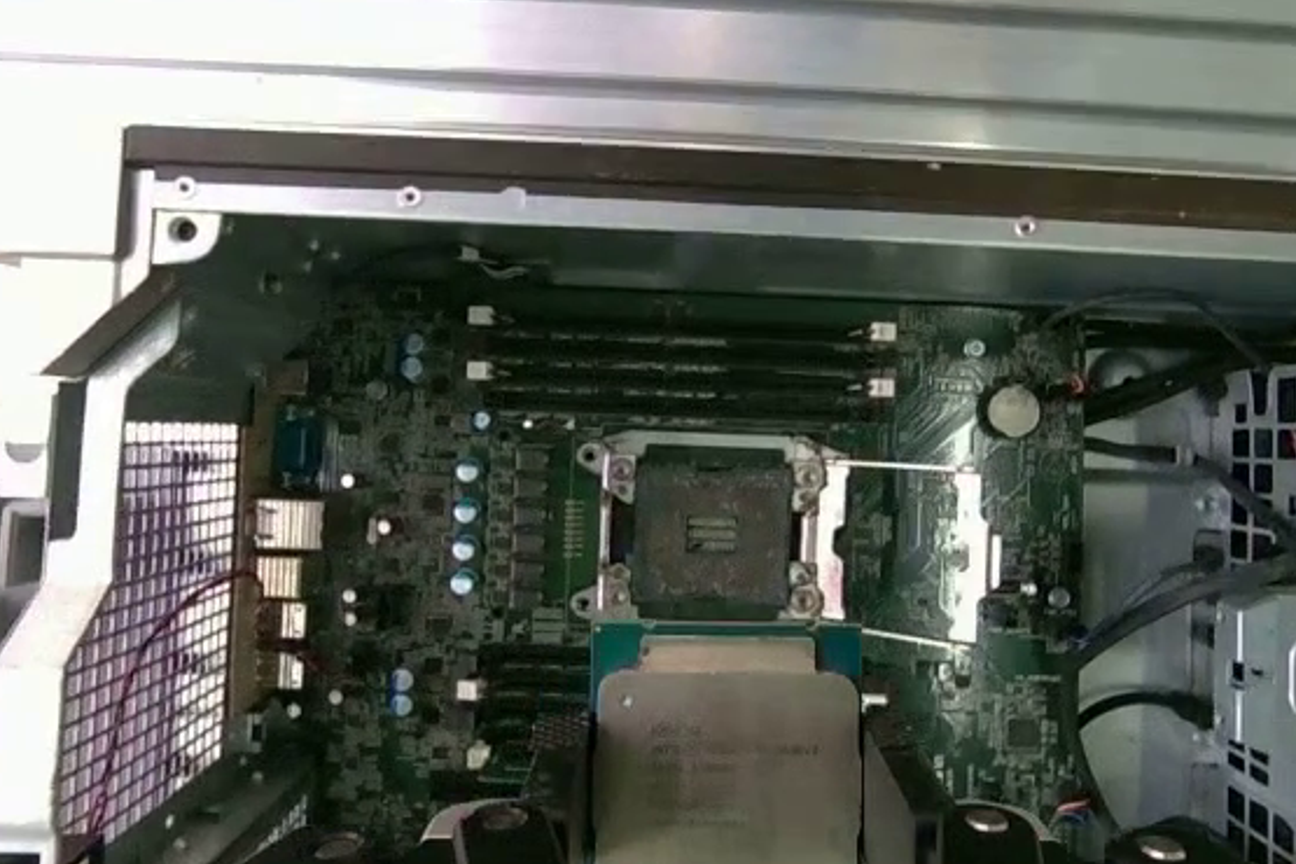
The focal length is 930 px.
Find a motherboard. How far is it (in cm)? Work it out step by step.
Position in the image: (538, 458)
Edge pixels: (307, 561), (1080, 561)
Span in pixels = 1080 - 307 = 773 px
Physical span ≈ 28.6 cm
Depth = focal length * physical span / span in pixels = 930 * 28.6 / 773 = 34.4 cm
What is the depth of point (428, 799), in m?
0.342
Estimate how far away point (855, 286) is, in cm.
32.4
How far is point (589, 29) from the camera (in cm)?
38.3
